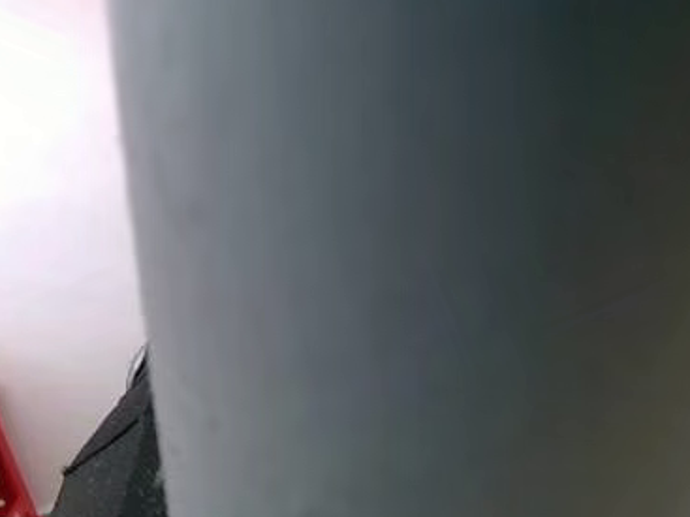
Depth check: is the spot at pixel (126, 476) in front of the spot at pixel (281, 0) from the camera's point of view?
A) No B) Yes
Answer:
A
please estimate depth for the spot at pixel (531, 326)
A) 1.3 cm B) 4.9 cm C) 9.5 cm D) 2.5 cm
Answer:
B
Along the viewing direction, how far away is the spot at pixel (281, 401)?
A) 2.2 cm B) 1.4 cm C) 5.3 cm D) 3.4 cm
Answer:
C
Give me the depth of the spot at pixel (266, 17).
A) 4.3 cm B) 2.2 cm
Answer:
A
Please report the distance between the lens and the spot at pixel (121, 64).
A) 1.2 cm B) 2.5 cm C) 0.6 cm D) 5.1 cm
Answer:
D
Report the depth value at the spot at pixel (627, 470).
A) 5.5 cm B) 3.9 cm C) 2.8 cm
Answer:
A
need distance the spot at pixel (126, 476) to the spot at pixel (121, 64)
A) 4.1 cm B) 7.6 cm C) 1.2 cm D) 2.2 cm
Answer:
A
